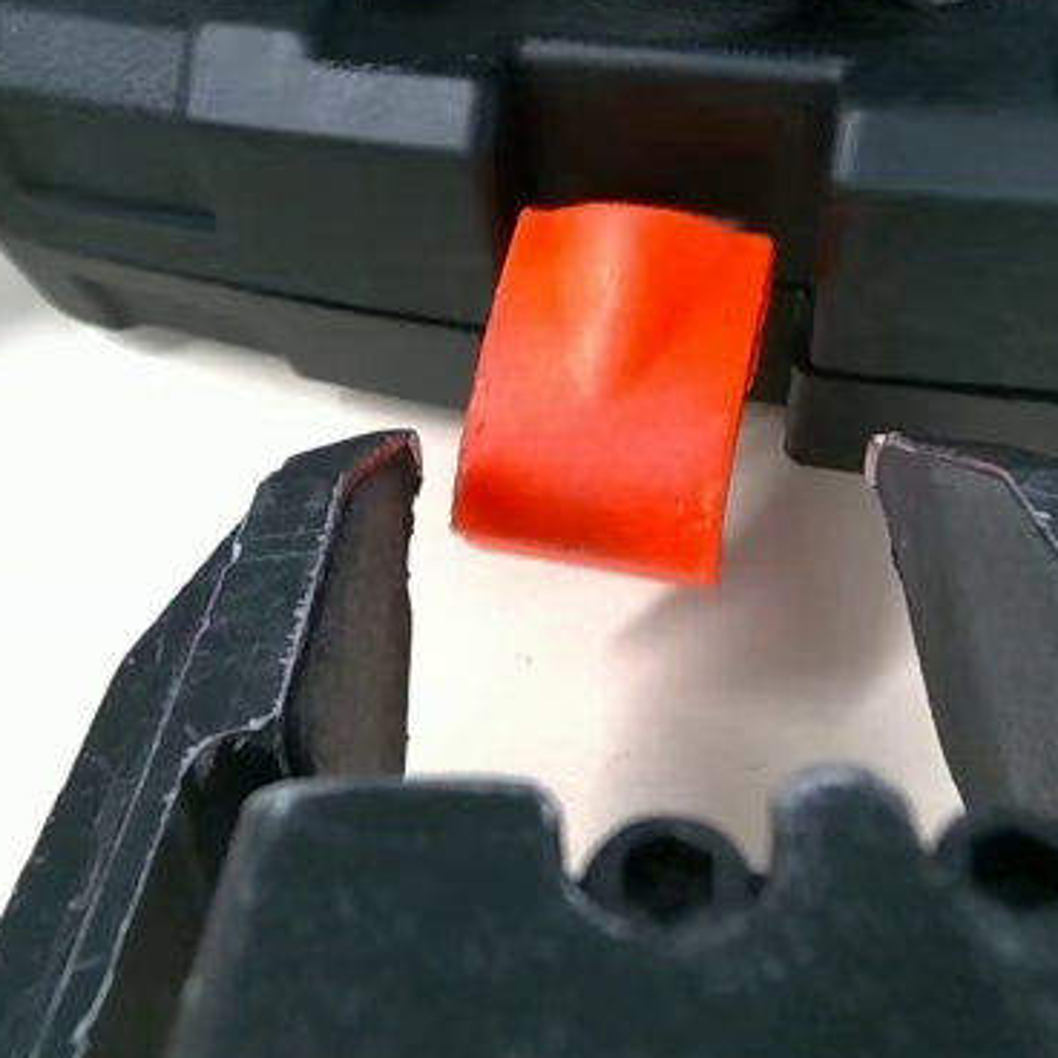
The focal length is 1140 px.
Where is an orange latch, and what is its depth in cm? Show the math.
Pixel: (616, 383)
Endpoints: (578, 566), (647, 207)
Span in the image = sqrt((647 - 578)^2 + (566 - 207)^2) = 366 px
Real span ≈ 3.8 cm
Depth = focal length * real span / span in the image = 1140 * 3.8 / 366 = 11.8 cm
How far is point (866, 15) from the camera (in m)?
0.117
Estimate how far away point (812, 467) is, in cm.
15.1
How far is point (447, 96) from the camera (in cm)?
12.0
